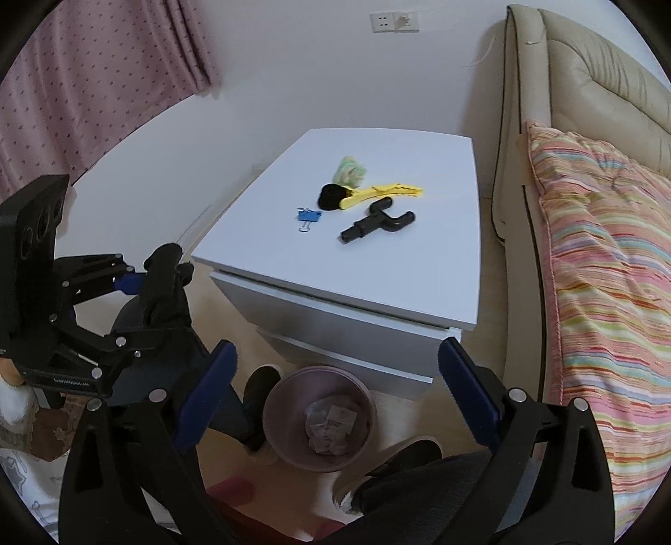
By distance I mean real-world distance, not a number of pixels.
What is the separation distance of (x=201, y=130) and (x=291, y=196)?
1.074 meters

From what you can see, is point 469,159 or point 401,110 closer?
point 469,159

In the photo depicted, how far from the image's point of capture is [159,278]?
0.136 meters

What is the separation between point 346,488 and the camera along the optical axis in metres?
0.428

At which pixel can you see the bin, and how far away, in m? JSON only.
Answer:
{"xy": [277, 403], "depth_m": 0.460}

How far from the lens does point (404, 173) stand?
0.345m

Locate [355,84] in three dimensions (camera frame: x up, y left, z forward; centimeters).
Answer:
(74.6, -7.8, 83.4)

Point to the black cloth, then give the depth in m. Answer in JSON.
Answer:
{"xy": [166, 289], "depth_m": 0.131}

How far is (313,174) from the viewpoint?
0.382 m

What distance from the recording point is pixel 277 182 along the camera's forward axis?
38.7 centimetres

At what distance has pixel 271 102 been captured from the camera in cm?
101.7

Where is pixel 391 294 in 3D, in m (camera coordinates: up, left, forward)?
(-0.020, -0.049, 0.228)

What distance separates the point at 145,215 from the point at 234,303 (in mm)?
877

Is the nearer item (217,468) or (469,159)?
(469,159)

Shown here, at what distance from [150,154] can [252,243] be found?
99.2cm

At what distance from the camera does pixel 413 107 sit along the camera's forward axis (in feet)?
2.727

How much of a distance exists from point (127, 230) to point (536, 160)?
4.653 feet

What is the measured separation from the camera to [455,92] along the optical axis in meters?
0.706

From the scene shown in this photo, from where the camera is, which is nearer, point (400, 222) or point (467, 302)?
point (467, 302)
